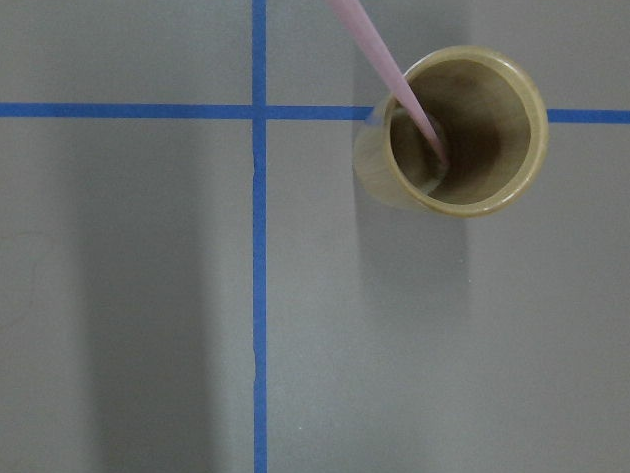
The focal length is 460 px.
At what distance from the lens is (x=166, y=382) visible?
35.5 centimetres

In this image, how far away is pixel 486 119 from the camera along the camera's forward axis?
0.881ft

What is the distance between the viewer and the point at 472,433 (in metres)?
0.37

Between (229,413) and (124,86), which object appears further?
(229,413)

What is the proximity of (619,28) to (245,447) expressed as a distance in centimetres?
42.9

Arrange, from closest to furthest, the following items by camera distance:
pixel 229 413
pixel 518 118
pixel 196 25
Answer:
pixel 518 118 < pixel 196 25 < pixel 229 413

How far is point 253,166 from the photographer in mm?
343

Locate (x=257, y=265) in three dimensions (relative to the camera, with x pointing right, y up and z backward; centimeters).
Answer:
(-4.3, -2.2, -35.0)

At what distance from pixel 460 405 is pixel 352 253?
150 mm

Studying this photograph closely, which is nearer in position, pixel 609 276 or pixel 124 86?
pixel 124 86

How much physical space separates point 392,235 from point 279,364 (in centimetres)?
13.2

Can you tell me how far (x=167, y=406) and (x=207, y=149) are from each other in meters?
0.20

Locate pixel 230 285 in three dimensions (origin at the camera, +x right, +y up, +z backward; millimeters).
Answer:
(-64, -37, -351)

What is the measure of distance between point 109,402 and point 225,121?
231mm

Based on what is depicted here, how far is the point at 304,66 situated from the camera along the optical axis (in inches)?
13.30

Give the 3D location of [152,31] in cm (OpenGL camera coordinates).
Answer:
(-11.6, 14.7, -33.2)

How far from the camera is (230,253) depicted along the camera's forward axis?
1.143 ft

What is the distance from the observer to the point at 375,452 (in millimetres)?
367

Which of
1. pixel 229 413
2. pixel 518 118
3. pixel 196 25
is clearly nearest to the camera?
pixel 518 118

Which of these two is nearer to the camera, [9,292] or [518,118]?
[518,118]

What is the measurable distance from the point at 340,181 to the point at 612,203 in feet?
0.69

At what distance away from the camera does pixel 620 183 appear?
354mm

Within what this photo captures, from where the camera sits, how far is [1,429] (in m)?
0.35
